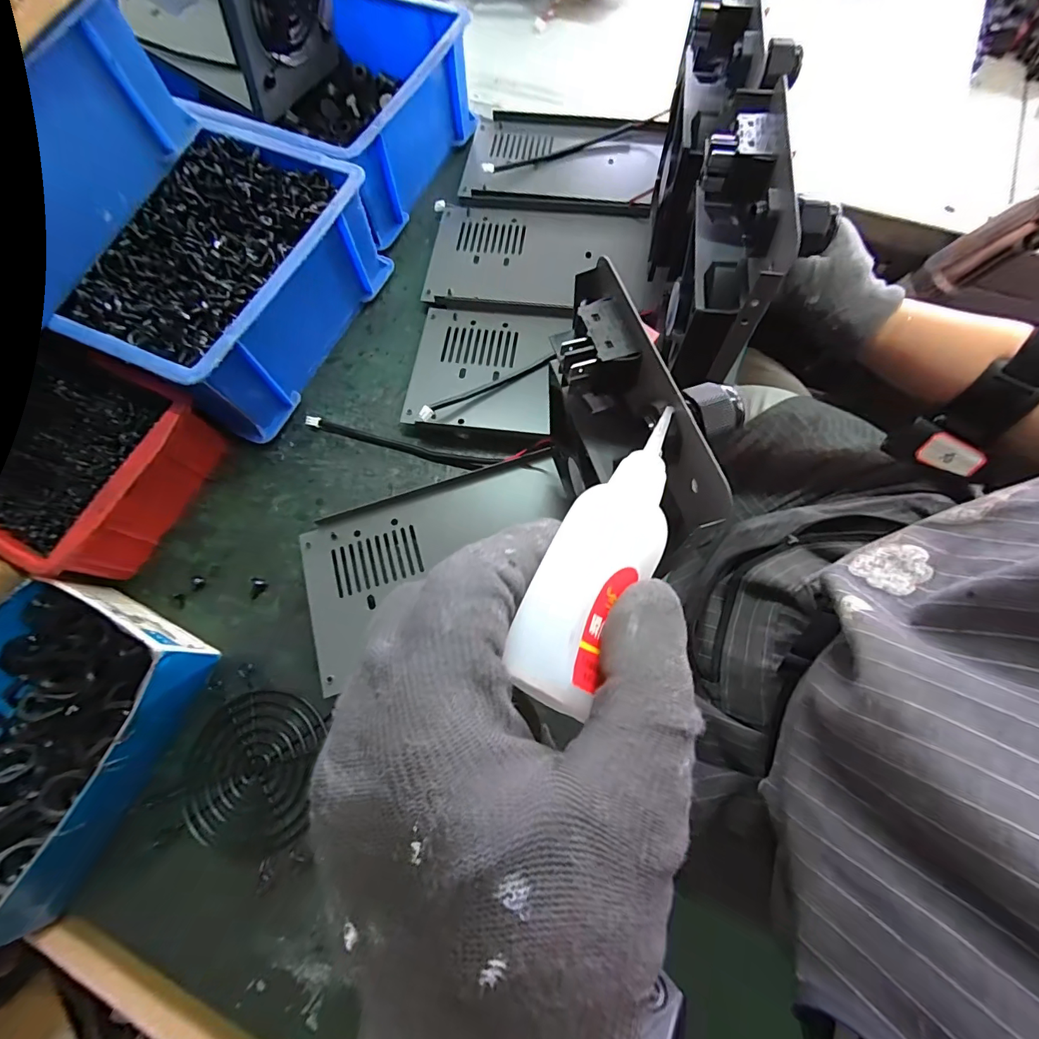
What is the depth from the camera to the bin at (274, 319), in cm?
34.4
